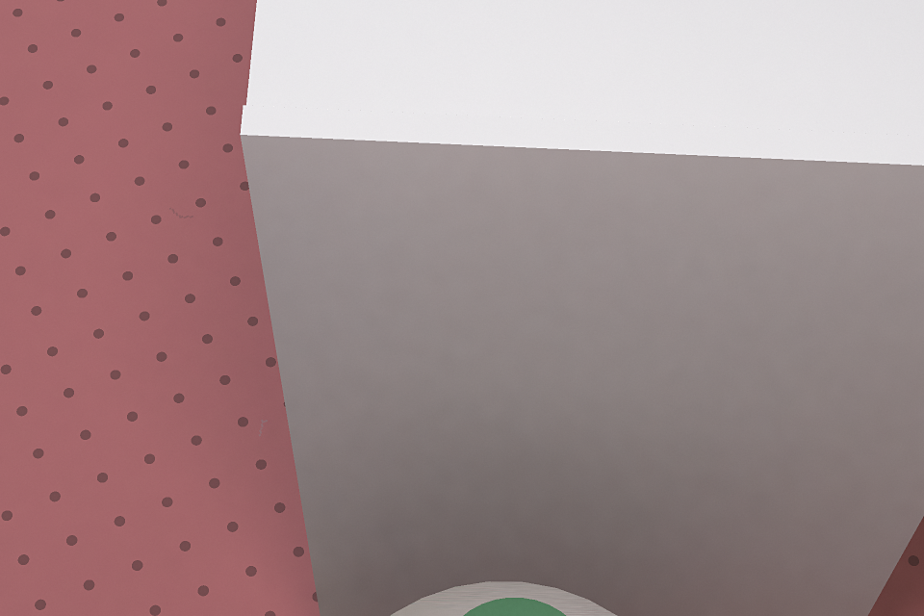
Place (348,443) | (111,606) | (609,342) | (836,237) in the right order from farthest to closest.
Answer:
(111,606) → (348,443) → (609,342) → (836,237)

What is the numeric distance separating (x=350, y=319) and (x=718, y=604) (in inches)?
8.13

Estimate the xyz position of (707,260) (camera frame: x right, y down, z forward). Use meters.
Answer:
(0.048, -0.009, 0.445)

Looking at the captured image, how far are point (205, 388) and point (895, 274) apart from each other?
0.380 m

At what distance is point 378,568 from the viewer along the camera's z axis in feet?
2.055

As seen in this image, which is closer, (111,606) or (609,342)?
(609,342)

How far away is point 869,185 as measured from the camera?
1.358ft

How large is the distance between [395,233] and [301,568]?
0.333 metres

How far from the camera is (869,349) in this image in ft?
1.573

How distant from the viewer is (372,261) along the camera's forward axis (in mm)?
452

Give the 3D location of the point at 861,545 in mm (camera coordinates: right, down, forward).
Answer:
(104, 62, 590)

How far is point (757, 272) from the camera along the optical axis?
449 millimetres

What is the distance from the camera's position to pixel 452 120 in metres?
0.409

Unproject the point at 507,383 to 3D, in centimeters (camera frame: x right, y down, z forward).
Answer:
(1.0, 1.7, 50.5)

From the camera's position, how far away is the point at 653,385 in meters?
0.502

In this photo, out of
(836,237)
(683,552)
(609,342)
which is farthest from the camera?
(683,552)

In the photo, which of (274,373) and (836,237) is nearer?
(836,237)

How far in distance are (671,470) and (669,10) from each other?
159mm

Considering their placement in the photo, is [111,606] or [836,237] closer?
[836,237]

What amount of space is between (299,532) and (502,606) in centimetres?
34.0

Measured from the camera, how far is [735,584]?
0.624m

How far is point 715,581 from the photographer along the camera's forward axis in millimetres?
623

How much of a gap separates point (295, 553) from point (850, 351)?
0.317 meters
